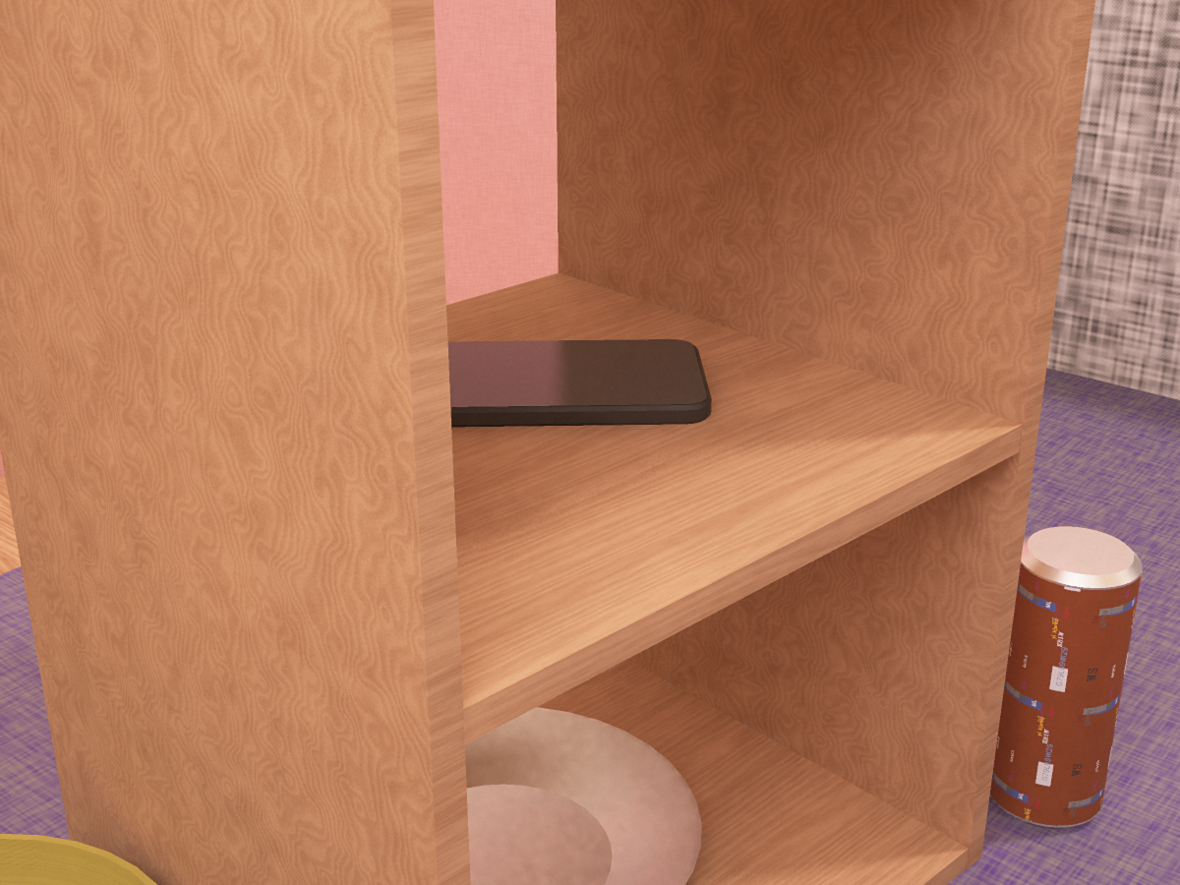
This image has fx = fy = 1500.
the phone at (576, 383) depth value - 59.7 centimetres
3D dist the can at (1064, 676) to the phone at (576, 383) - 25.4 centimetres
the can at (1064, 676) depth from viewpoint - 65.6 centimetres
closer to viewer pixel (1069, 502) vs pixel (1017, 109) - pixel (1017, 109)
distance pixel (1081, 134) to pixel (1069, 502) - 31.7 centimetres
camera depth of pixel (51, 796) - 71.6 centimetres
